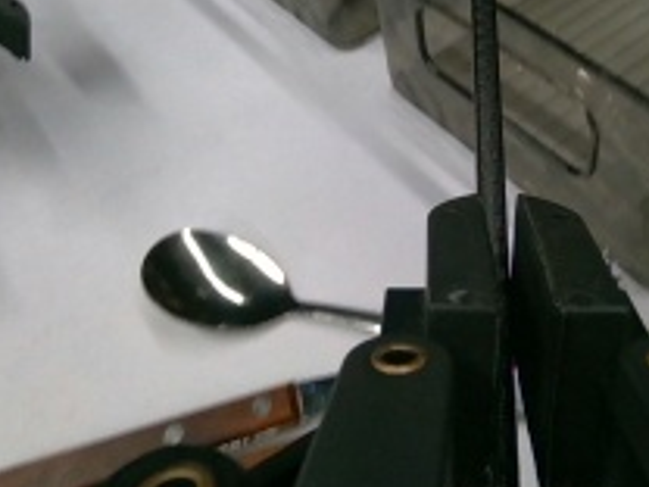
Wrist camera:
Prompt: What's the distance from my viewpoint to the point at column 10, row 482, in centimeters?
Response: 21.3 cm

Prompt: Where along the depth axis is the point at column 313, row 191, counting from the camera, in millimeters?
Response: 267 mm

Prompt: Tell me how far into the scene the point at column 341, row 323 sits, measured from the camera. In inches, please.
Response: 9.0 in

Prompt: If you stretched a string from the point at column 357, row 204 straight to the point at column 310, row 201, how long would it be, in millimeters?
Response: 19 mm

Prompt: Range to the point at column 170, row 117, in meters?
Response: 0.312 m

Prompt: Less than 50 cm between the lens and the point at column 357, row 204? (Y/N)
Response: Y

